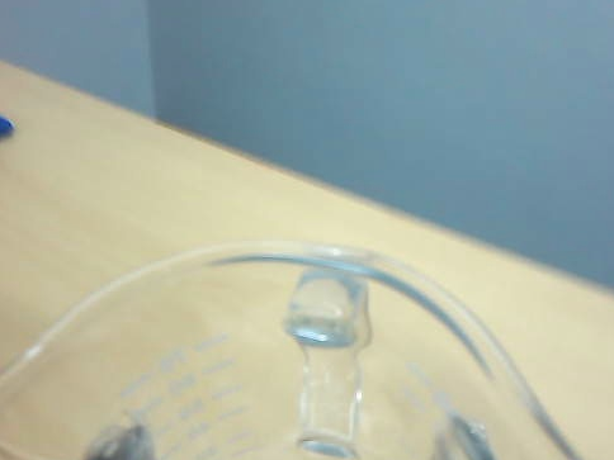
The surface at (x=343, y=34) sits 1.72 m from the camera.
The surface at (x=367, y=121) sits 1.79 m from the camera.
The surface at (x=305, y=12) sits 1.79 m from the camera.
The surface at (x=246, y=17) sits 1.96 m from the camera.
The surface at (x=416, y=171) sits 1.74 m from the camera.
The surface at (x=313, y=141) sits 1.98 m from the camera.
